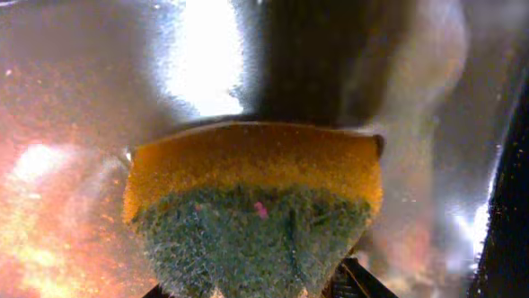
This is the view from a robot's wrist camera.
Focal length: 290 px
Input: Give the distance from the end effector fingertips to the yellow-and-green sponge @ 254,208. Roughly is fine.
Output: Approximately 4 cm
